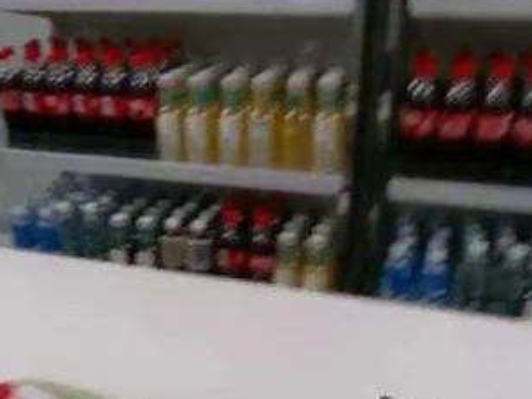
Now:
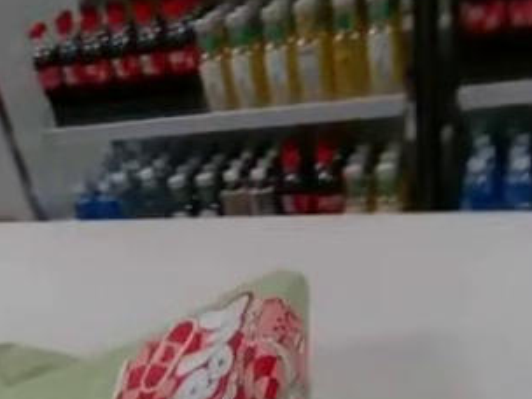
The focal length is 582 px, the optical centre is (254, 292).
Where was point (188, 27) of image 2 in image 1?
[152, 79]
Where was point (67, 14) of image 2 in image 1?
[36, 43]
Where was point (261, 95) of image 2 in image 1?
[211, 154]
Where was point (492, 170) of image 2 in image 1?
[412, 257]
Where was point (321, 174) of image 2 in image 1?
[257, 236]
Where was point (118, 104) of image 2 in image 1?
[73, 137]
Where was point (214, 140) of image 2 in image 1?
[161, 187]
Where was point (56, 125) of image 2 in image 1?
[8, 145]
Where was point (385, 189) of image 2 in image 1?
[315, 259]
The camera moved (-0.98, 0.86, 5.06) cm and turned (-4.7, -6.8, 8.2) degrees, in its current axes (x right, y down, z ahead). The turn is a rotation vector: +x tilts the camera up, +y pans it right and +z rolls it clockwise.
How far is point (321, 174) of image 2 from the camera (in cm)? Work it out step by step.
Same point in image 1: (257, 236)
Lens distortion: small
With the camera's turn undone = (257, 236) rotated by (4.7, 6.8, -8.2) degrees = (315, 182)
Disparity in y = 182 - 174 = 8 px, too small to triangulate
Depth by eye ~ 131.4 cm
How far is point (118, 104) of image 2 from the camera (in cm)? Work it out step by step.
Same point in image 1: (73, 137)
Lens distortion: small
With the camera's turn undone = (73, 137) rotated by (4.7, 6.8, -8.2) degrees = (120, 113)
Disparity in y = 113 - 104 = 9 px, too small to triangulate
Depth by eye ~ 138.4 cm
